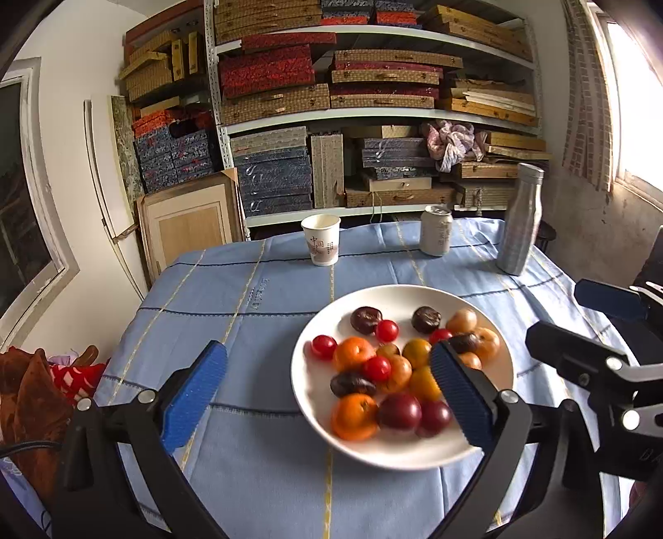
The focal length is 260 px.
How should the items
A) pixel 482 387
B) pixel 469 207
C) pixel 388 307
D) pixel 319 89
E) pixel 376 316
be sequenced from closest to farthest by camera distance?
pixel 482 387 → pixel 376 316 → pixel 388 307 → pixel 319 89 → pixel 469 207

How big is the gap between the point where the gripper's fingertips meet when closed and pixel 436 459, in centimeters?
15.7

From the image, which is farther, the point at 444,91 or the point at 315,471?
the point at 444,91

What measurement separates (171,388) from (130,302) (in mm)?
1512

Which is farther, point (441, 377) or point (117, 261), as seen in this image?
point (117, 261)

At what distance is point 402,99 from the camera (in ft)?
3.28

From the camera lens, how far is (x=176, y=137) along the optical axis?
1.12 meters

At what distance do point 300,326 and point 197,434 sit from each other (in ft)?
0.68

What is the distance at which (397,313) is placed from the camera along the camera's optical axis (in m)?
0.35

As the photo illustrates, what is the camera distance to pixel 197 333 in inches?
14.06

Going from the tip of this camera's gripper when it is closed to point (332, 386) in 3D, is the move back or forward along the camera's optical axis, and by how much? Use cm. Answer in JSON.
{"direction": "forward", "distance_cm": 10.6}

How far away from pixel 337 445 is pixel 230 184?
1.23m

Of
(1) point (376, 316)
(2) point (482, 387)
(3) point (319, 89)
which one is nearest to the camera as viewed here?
(2) point (482, 387)

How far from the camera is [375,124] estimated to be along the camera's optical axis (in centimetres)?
118.1

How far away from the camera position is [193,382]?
8.0 cm

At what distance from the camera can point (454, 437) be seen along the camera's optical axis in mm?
187

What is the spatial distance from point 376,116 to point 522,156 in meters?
0.88

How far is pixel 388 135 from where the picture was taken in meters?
1.15

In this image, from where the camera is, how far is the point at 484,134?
104.7cm

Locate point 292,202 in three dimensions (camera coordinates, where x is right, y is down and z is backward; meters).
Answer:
(-0.189, -0.380, -1.316)

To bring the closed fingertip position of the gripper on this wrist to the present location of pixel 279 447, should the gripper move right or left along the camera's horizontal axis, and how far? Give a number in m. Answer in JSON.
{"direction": "left", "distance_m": 0.049}

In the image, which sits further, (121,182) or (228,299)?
(121,182)

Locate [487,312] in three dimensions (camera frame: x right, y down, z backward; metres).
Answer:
(0.246, 0.061, -0.335)

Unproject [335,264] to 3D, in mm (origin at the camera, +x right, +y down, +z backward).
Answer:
(14, -17, -494)

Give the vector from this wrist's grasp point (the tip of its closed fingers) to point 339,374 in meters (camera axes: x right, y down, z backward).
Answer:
(0.012, 0.064, -0.107)

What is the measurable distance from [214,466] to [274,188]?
49.78 inches

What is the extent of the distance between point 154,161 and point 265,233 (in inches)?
33.09
